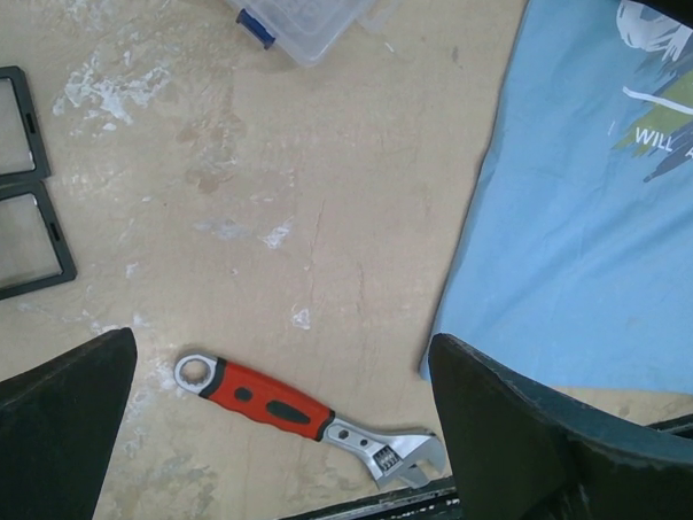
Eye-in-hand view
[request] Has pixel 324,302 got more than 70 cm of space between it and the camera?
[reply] No.
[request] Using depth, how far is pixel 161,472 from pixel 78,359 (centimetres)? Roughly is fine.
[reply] 32 cm.
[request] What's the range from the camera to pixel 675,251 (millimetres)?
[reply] 488 mm.
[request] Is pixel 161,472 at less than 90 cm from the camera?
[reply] Yes.
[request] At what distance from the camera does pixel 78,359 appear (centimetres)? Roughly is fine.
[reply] 11 cm.
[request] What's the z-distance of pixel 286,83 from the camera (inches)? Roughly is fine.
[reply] 14 in.
